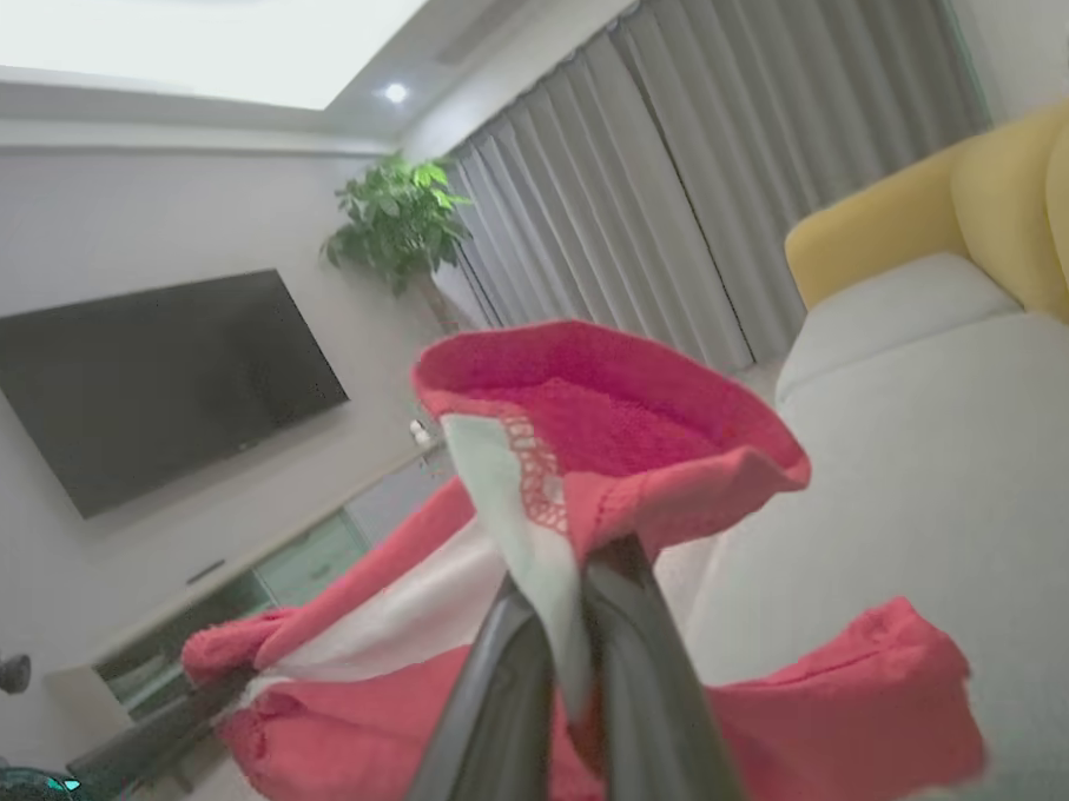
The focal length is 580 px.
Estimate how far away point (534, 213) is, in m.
3.735
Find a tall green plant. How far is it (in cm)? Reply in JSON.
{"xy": [401, 233], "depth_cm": 320.7}
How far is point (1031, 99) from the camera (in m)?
1.903
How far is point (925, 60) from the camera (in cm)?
268.5
